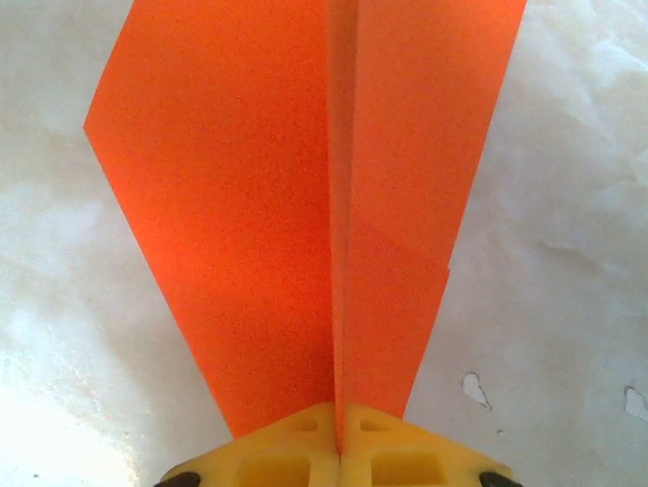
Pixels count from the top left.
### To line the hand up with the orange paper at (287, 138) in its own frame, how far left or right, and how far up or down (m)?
left: 0.012, up: 0.052

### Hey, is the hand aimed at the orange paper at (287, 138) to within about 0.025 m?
no

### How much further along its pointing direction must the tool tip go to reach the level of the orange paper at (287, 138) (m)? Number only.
0.046

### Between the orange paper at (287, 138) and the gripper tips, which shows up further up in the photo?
the orange paper at (287, 138)

